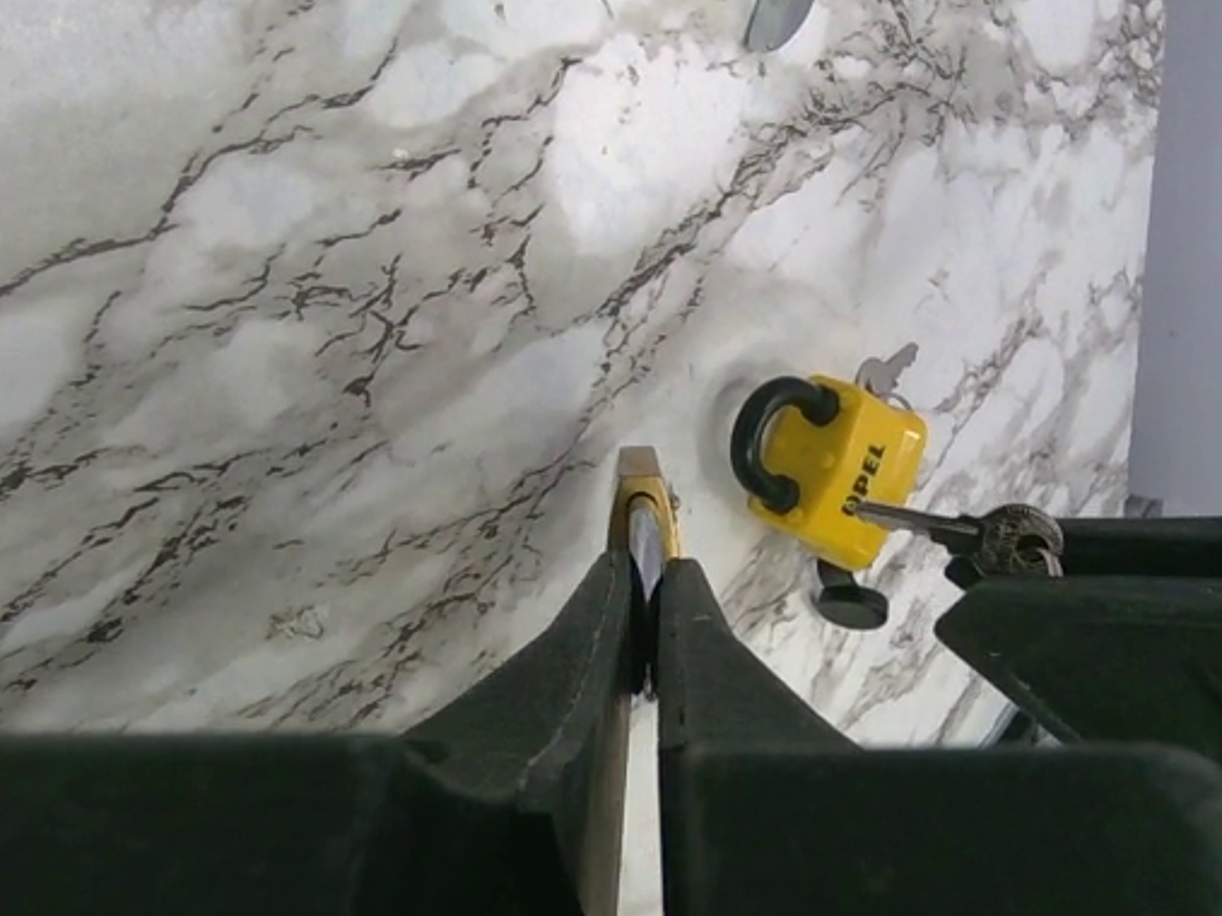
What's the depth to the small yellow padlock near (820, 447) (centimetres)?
25.6
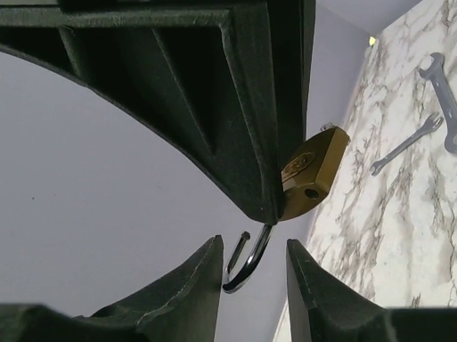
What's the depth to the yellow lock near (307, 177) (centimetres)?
12.6
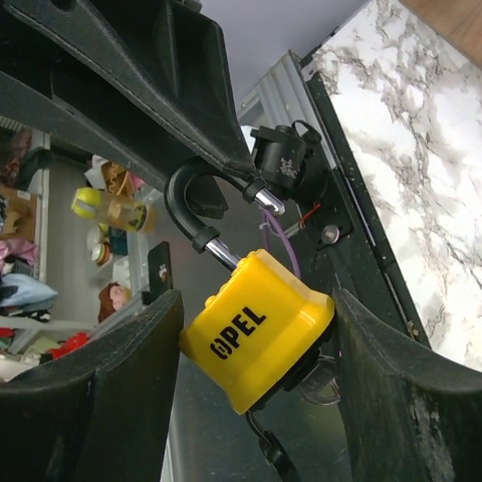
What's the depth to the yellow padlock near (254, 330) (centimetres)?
12.5
